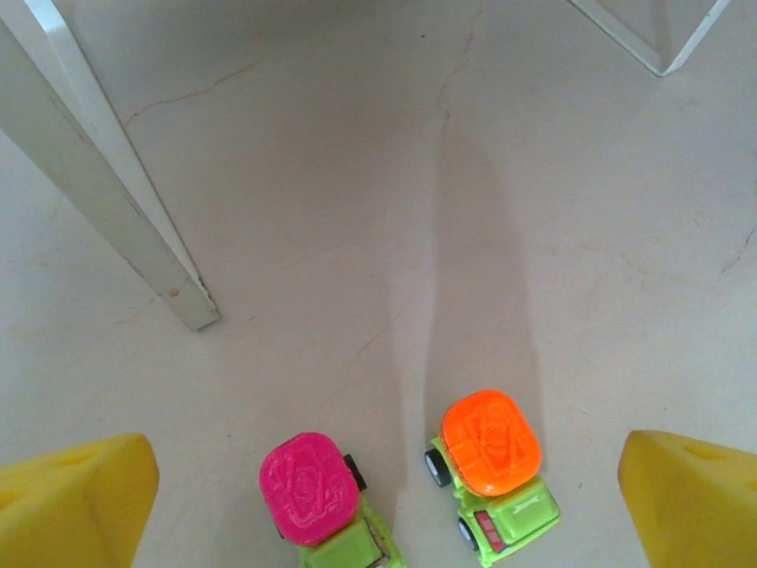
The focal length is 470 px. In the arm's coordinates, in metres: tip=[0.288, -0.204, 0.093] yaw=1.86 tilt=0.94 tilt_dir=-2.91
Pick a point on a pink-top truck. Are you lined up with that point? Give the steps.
Pink-top truck: at (311, 488)
Spot straight below the gripper: (370, 487)
Gap right in the image ≈ -0.018 m
Gap up in the image ≈ -0.003 m
Image right, in the arm's axes = (cos(yaw), sin(yaw)) = (cos(1.86), sin(1.86)) = (-0.285, 0.958)
Image up, in the arm's axes = (-sin(yaw), cos(yaw)) = (-0.958, -0.285)
Move = gap right × image right + gap up × image up = -0.018 × (-0.285, 0.958) + (-0.003) × (-0.958, -0.285) = (0.008, -0.016) m
Target = tip + move = (0.288, -0.204) + (0.008, -0.016) = (0.296, -0.220) m
Distance to move = √(0.008² + (-0.016)²) = 0.018 m
Lined up (within 0.02 m)? 0.018 < 0.02, so yes
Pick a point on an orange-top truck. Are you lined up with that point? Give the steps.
Orange-top truck: at (490, 439)
Spot straight below the gripper: (370, 487)
Gap right in the image ≈ 0.034 m
Gap up in the image ≈ 0.011 m
Image right, in the arm's axes = (cos(yaw), sin(yaw)) = (cos(1.86), sin(1.86)) = (-0.285, 0.958)
Image up, in the arm's axes = (-sin(yaw), cos(yaw)) = (-0.958, -0.285)
Move = gap right × image right + gap up × image up = 0.034 × (-0.285, 0.958) + 0.011 × (-0.958, -0.285) = (-0.020, 0.029) m
Target = tip + move = (0.288, -0.204) + (-0.020, 0.029) = (0.268, -0.175) m
Distance to move = √((-0.020)² + 0.029²) = 0.035 m
Lined up (within 0.02 m)? 0.035 ≥ 0.02, so no
